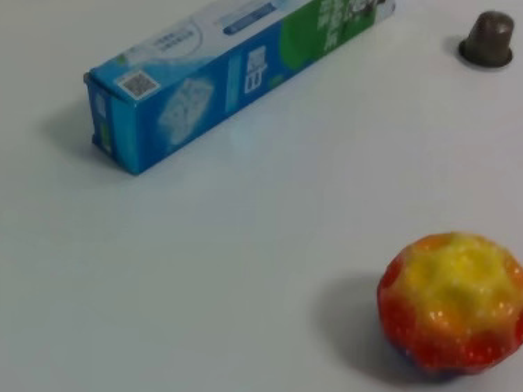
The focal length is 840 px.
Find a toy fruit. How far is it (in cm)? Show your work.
Pixel: (456, 300)
Endpoints: (455, 232), (455, 371)
Size in the image = 371 - 232 = 139 px
True size ≈ 6.4 cm
Depth = focal length · true size / size in the image = 840 · 6.4 / 139 = 38.7 cm
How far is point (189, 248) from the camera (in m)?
0.47
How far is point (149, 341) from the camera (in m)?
0.43
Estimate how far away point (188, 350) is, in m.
0.43
